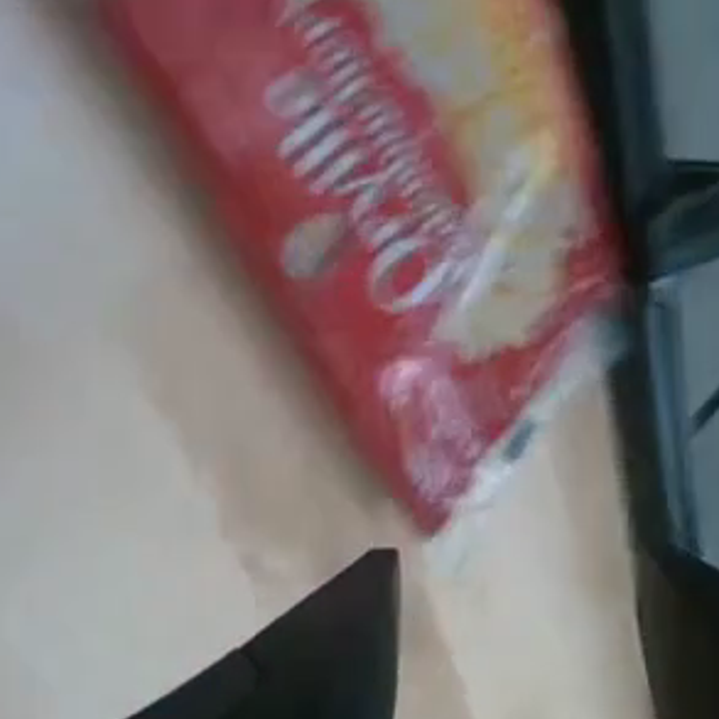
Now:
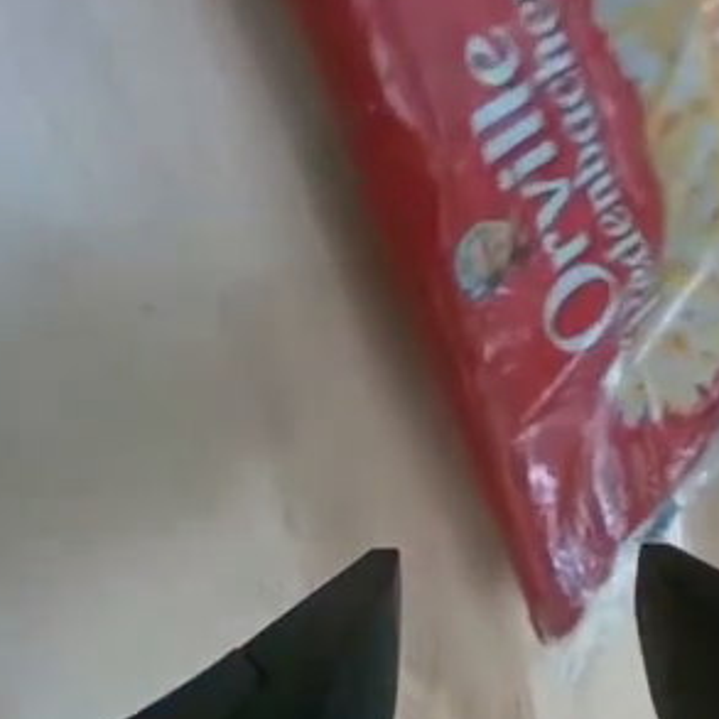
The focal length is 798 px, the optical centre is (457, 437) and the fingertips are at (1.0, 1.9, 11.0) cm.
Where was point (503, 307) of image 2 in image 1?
[332, 285]
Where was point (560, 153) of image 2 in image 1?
[365, 156]
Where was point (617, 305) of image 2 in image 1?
[436, 268]
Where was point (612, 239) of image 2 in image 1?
[424, 215]
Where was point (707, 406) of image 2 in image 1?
[543, 336]
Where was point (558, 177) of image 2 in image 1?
[367, 175]
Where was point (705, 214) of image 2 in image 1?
[507, 184]
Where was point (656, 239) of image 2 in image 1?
[465, 209]
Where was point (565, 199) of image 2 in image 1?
[375, 191]
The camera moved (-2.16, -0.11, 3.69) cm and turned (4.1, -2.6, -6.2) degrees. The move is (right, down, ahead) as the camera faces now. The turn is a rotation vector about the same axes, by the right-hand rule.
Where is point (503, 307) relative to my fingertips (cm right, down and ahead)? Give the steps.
Same point in image 1: (332, 285)
Lens distortion: small
With the camera's turn undone = (332, 285) rotated by (-4.1, 2.6, 6.2) degrees = (384, 334)
Shift in x = 384 - 503 = -119 px
Pixels from centre = 384 - 457 = -73 px
Depth = (focal length · move right - pixels from centre · move ahead) / shift = (798 · (-2.16) - (-73) · 3.69) / (-119) = (-1723.68 - (-269.37)) / (-119) = -1454.31 / (-119) = 12.2 cm
Right of the camera = (x - centre x) · depth / focal length = (503 - 457) · 12.2 / 798 = 0.7 cm
Down from the camera = (y - centre y) · depth / focal length = (307 - 437) · 12.2 / 798 = -2.0 cm
From the fingertips = (right, down, depth) - fingertips = (0.7, -2.0, 12.2) - (1.0, 1.9, 11.0) = (-0.3, -3.9, 1.2) cm
Between the fingers? no
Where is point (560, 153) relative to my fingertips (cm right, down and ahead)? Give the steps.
Same point in image 1: (365, 156)
Lens distortion: small
With the camera's turn undone = (365, 156) rotated by (-4.1, 2.6, 6.2) degrees = (430, 213)
Shift in x = 430 - 560 = -130 px
Pixels from centre = 430 - 457 = -27 px
Depth = (focal length · move right - pixels from centre · move ahead) / shift = (798 · (-2.16) - (-27) · 3.69) / (-130) = (-1723.68 - (-99.63)) / (-130) = -1624.05 / (-130) = 12.5 cm
Right of the camera = (x - centre x) · depth / focal length = (560 - 457) · 12.5 / 798 = 1.6 cm
Down from the camera = (y - centre y) · depth / focal length = (153 - 437) · 12.5 / 798 = -4.4 cm
From the fingertips = (right, down, depth) - fingertips = (1.6, -4.4, 12.5) - (1.0, 1.9, 11.0) = (0.6, -6.3, 1.5) cm
Between the fingers? no
